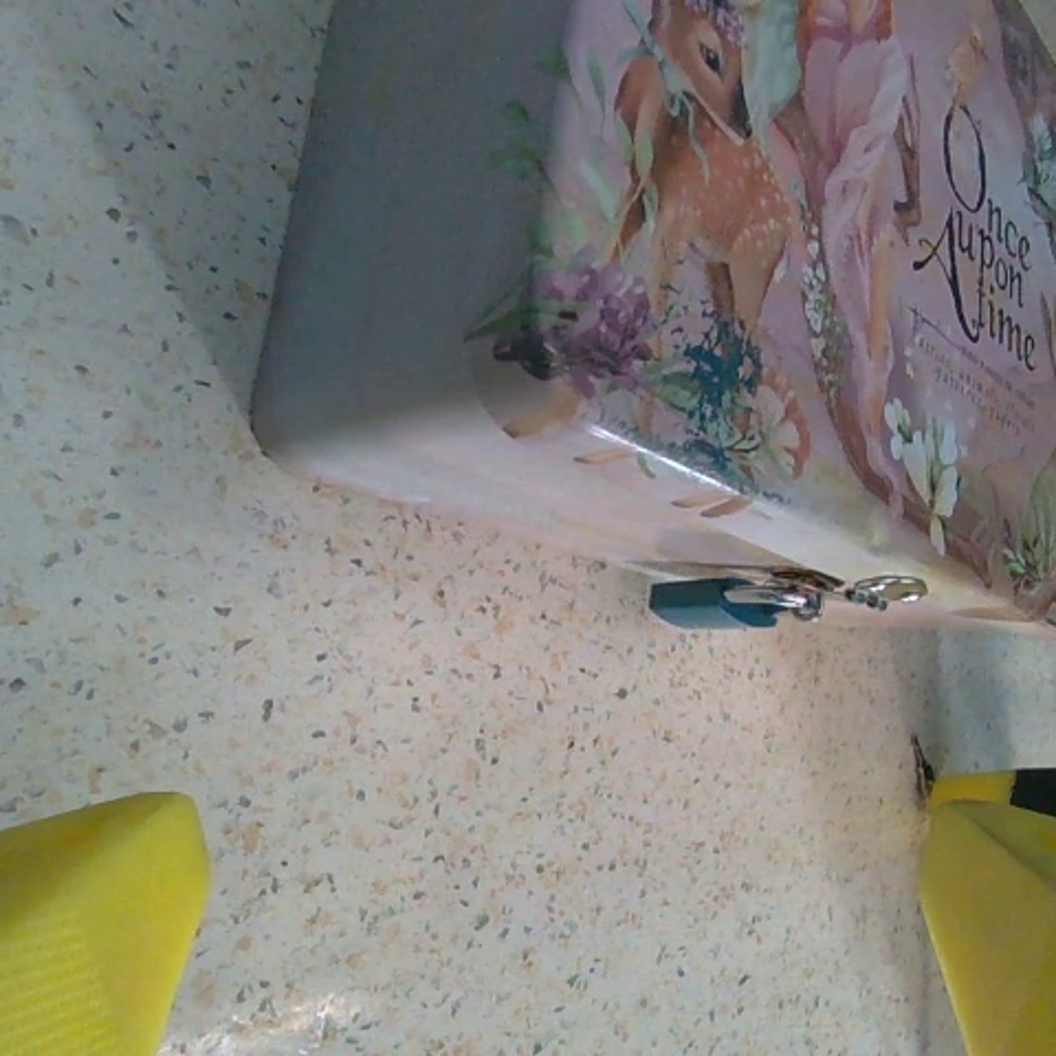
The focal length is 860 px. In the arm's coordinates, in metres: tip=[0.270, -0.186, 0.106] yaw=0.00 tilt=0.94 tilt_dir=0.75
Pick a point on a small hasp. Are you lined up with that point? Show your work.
Small hasp: at (889, 588)
Going straight down, the gripper lands at: (205, 745)
Error right in the picture ≈ 0.116 m
Error up in the picture ≈ 0.031 m
Picture right, in the arm's axes = (cos(yaw), sin(yaw)) = (cos(0.00), sin(0.00)) = (1.000, 0.000)
Picture up, in the arm's axes = (-sin(yaw), cos(yaw)) = (0.000, 1.000)
Move = error right × picture right + error up × picture up = 0.116 × (1.000, 0.000) + 0.031 × (0.000, 1.000) = (0.116, 0.031) m
Target = tip + move = (0.270, -0.186) + (0.116, 0.031) = (0.386, -0.155) m
Length of the move = √(0.116² + 0.031²) = 0.120 m
Lined up (within 0.02 m)? 0.120 ≥ 0.02, so no
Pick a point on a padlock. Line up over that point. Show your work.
Padlock: at (711, 601)
Going straight down, the gripper lands at: (205, 745)
Error right in the picture ≈ 0.109 m
Error up in the picture ≈ 0.029 m
Picture right, in the arm's axes = (cos(yaw), sin(yaw)) = (cos(0.00), sin(0.00)) = (1.000, 0.000)
Picture up, in the arm's axes = (-sin(yaw), cos(yaw)) = (0.000, 1.000)
Move = error right × picture right + error up × picture up = 0.109 × (1.000, 0.000) + 0.029 × (0.000, 1.000) = (0.109, 0.029) m
Target = tip + move = (0.270, -0.186) + (0.109, 0.029) = (0.379, -0.157) m
Length of the move = √(0.109² + 0.029²) = 0.113 m
Lined up already (within 0.02 m)? 0.113 ≥ 0.02, so no
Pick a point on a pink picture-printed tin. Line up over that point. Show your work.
Pink picture-printed tin: at (815, 265)
Going straight down, the gripper lands at: (205, 745)
Error right in the picture ≈ 0.072 m
Error up in the picture ≈ 0.089 m
Picture right, in the arm's axes = (cos(yaw), sin(yaw)) = (cos(0.00), sin(0.00)) = (1.000, 0.000)
Picture up, in the arm's axes = (-sin(yaw), cos(yaw)) = (0.000, 1.000)
Move = error right × picture right + error up × picture up = 0.072 × (1.000, 0.000) + 0.089 × (0.000, 1.000) = (0.072, 0.089) m
Target = tip + move = (0.270, -0.186) + (0.072, 0.089) = (0.342, -0.097) m
Length of the move = √(0.072² + 0.089²) = 0.114 m
Lined up already (within 0.02 m)? 0.114 ≥ 0.02, so no
